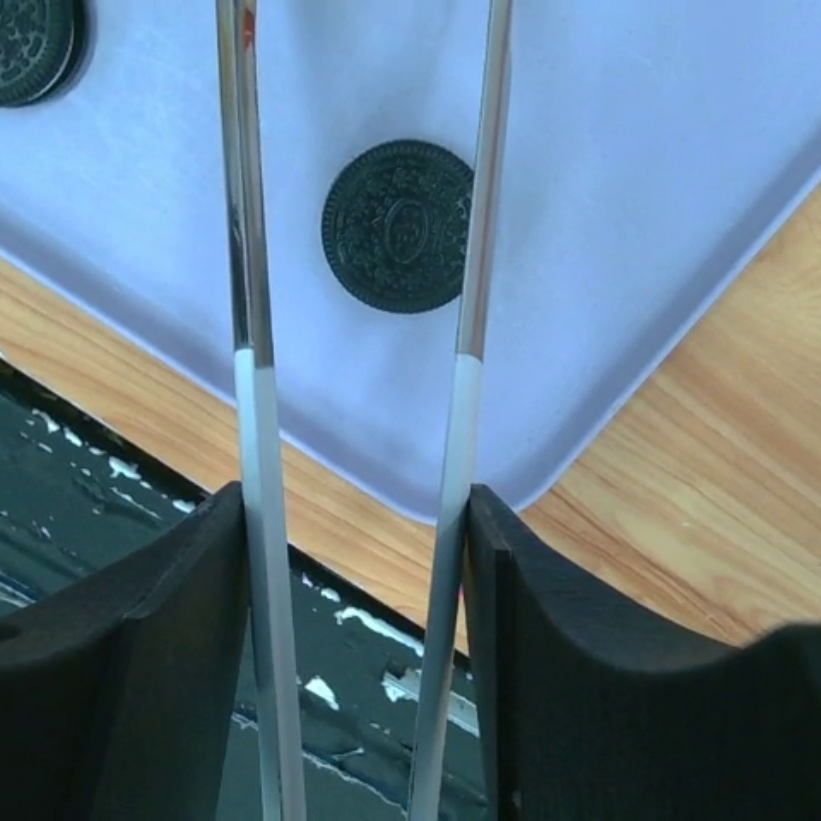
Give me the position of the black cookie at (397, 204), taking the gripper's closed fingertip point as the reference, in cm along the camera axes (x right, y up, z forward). (0.8, 7.3, 4.8)
